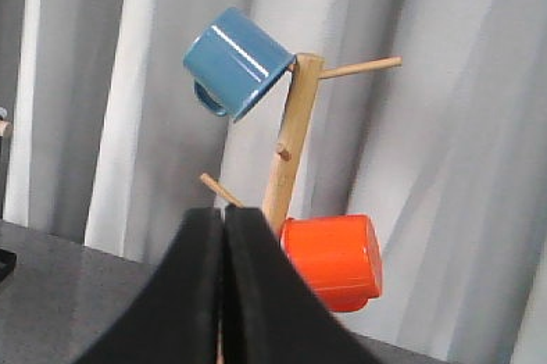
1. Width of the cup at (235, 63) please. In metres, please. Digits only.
0.071
